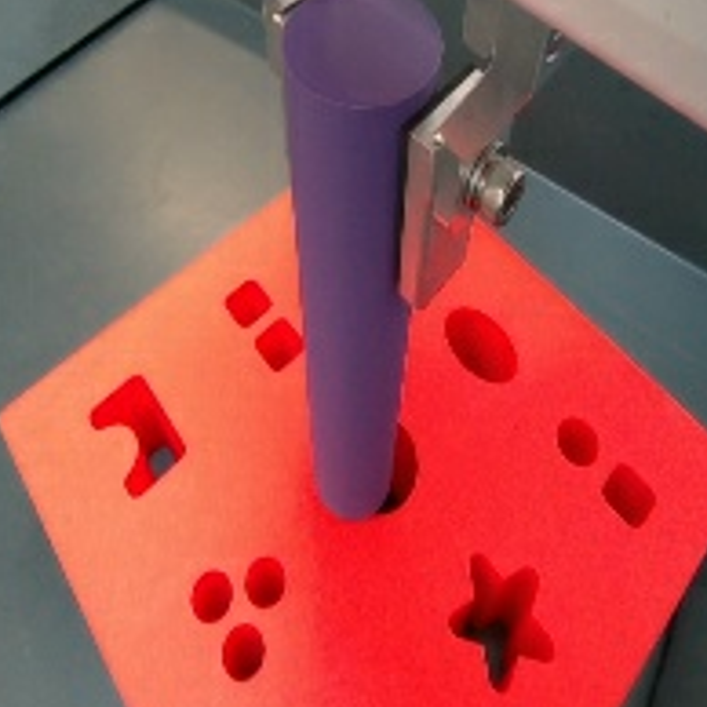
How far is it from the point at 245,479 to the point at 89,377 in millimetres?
83

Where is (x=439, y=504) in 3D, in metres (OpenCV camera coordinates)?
(0.035, 0.046, 0.233)

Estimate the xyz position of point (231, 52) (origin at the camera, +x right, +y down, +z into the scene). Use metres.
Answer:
(-0.099, -0.183, 0.451)

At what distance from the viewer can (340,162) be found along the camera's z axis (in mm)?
116

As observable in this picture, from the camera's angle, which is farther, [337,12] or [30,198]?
[30,198]

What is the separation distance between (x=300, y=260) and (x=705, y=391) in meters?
0.27

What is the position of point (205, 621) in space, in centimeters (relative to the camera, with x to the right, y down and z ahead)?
(-5.7, 7.8, 22.3)

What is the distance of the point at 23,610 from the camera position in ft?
0.85

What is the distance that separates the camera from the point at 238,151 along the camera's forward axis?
398 mm

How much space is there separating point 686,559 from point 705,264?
0.619 ft

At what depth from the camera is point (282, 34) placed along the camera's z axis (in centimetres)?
11.6

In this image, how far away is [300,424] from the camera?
0.810 ft

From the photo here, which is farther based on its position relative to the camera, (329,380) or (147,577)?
(147,577)

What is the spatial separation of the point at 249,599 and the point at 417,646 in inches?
2.53

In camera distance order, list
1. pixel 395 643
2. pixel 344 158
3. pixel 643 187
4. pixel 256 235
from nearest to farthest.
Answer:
1. pixel 344 158
2. pixel 395 643
3. pixel 256 235
4. pixel 643 187

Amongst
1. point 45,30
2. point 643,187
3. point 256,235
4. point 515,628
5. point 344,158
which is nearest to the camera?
point 344,158

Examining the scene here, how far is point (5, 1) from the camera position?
41.7 cm

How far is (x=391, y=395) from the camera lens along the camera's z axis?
181mm

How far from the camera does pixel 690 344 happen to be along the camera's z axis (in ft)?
1.09

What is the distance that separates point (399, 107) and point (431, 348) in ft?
0.54

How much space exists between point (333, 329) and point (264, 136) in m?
0.28

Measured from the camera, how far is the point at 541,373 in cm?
26.2
